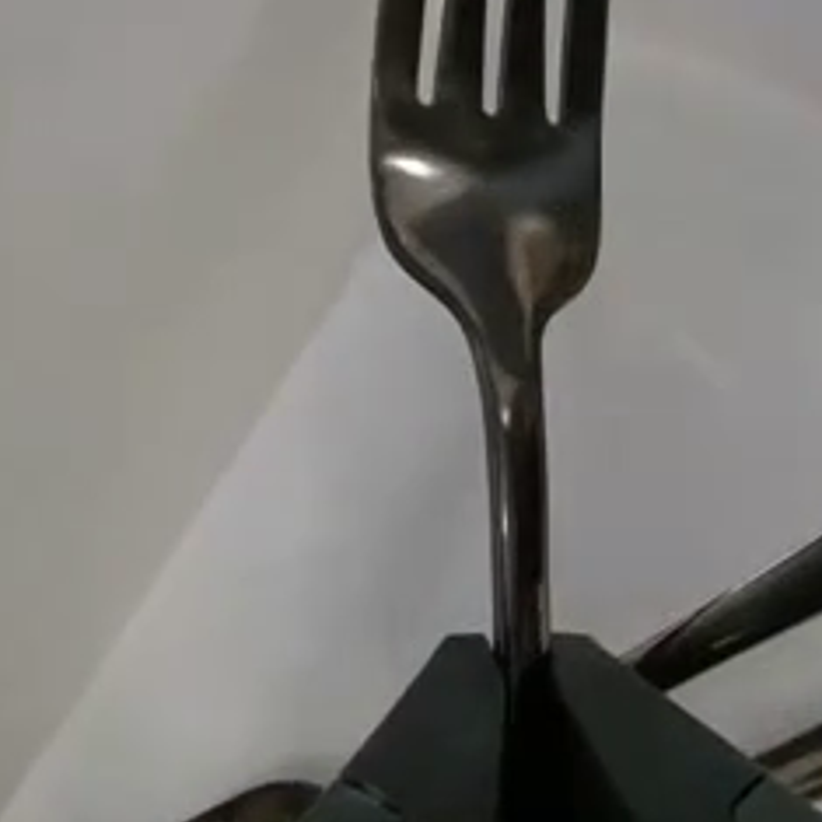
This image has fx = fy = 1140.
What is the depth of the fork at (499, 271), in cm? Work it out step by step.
Actual size ≈ 1.8 cm
Opposite edges: (404, 268), (589, 275)
Apparent size = √((589 − 404)² + (275 − 268)²) = 185 px
Distance from the camera = focal length × actual size ÷ apparent size = 1140 × 1.8 ÷ 185 = 11.1 cm
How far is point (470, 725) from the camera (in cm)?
8.3
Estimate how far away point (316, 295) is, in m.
0.174
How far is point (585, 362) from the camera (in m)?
0.155
